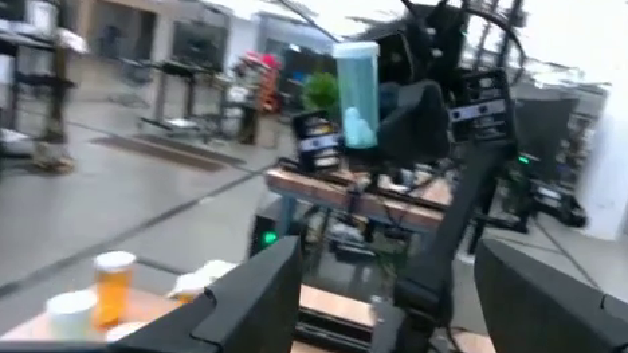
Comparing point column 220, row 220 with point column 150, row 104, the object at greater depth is point column 150, row 104.
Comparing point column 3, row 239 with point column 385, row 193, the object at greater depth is point column 3, row 239.
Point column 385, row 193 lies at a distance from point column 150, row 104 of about 16 feet.
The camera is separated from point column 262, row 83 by 18 feet.
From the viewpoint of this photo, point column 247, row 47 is 18 feet away.
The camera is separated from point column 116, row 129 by 18 feet.
